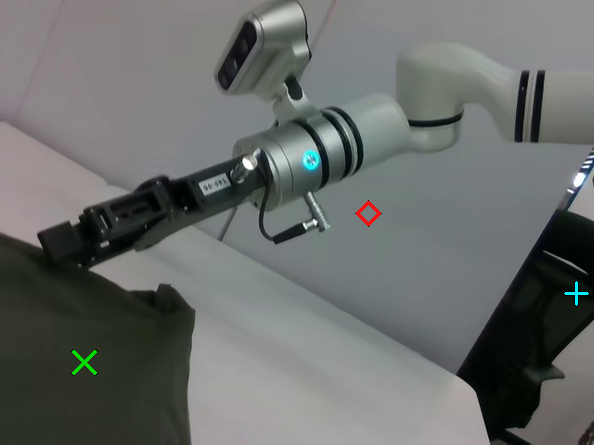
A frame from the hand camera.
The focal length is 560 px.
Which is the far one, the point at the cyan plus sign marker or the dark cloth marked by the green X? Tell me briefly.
The point at the cyan plus sign marker.
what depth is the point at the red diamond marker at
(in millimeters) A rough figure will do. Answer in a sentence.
That's 810 mm.
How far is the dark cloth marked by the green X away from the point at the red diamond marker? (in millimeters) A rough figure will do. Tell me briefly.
509 mm or so.
